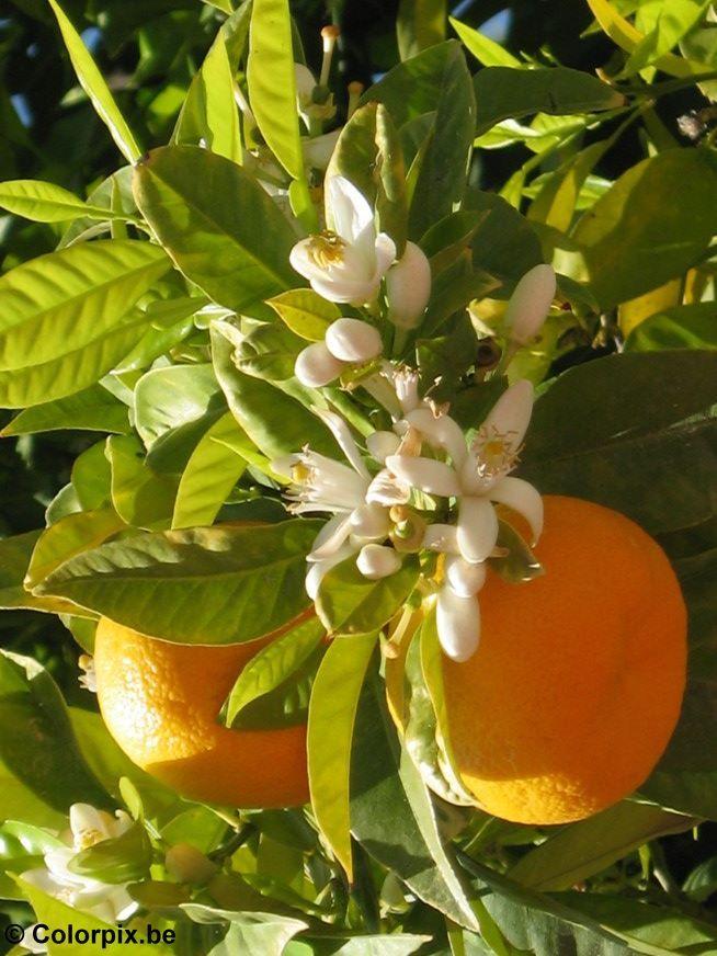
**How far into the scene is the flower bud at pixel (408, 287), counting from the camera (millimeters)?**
425 millimetres

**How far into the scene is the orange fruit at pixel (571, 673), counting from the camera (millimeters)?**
428 millimetres

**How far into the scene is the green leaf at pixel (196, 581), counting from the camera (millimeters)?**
435 millimetres

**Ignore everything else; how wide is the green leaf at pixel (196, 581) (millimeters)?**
26 millimetres

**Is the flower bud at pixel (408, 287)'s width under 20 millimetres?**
yep

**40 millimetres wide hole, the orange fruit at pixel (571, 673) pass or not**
nope

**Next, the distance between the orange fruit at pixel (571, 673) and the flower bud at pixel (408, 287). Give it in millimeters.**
93 millimetres

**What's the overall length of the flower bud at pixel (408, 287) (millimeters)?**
19 millimetres

